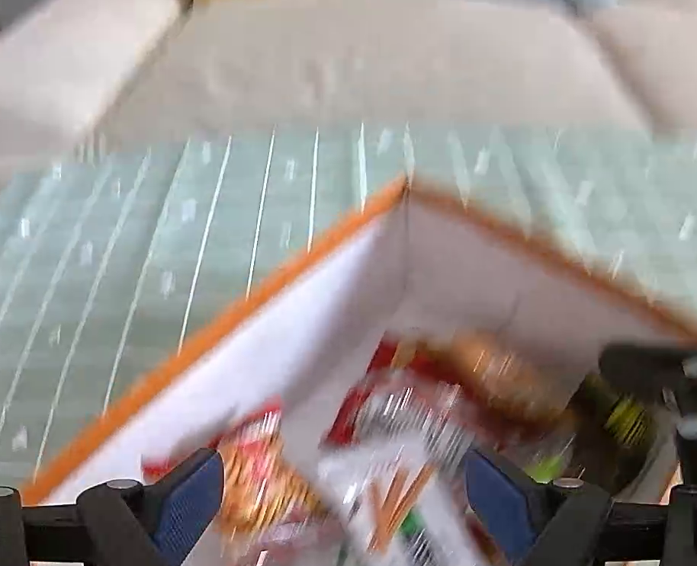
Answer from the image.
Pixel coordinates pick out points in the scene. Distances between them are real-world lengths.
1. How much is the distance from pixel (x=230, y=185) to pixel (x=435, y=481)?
36.6 centimeters
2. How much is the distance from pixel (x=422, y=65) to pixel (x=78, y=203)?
44.8 centimeters
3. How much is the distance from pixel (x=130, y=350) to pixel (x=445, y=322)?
23.5 centimeters
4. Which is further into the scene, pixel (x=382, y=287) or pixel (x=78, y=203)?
Pixel (x=78, y=203)
